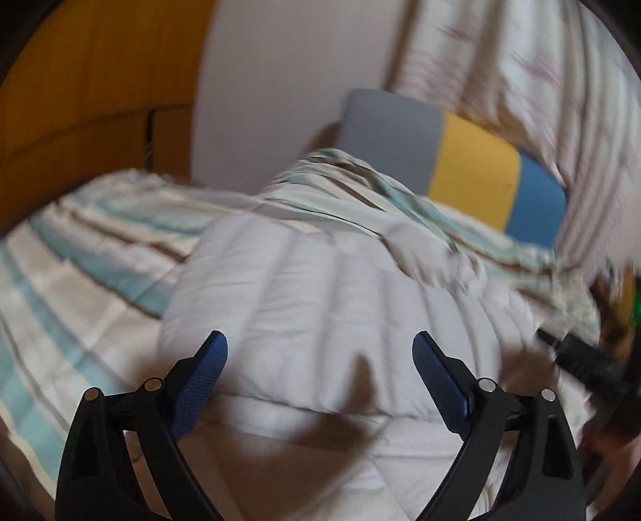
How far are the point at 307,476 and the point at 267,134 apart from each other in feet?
4.534

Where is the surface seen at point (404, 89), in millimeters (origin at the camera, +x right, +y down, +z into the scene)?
(367, -780, 827)

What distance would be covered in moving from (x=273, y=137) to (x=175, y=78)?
68.5cm

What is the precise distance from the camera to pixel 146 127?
85.1cm

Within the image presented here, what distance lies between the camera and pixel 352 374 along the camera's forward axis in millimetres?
149

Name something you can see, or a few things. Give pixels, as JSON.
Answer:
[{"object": "orange wooden wardrobe", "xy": [80, 100]}]

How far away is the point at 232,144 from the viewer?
1244 millimetres

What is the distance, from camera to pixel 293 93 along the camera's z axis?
40.12 inches

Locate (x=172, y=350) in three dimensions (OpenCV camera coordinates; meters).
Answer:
(-0.100, 0.056, 0.140)

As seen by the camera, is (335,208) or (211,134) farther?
(211,134)

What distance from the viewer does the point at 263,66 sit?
3.139ft

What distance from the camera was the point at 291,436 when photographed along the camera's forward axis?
0.124 m

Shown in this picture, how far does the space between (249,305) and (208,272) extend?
0.162 ft

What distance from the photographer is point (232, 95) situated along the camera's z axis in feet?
3.537

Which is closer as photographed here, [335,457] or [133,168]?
[335,457]

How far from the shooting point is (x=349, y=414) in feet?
0.467

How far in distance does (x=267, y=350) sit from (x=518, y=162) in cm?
114.9

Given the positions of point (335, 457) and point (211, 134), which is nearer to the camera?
point (335, 457)
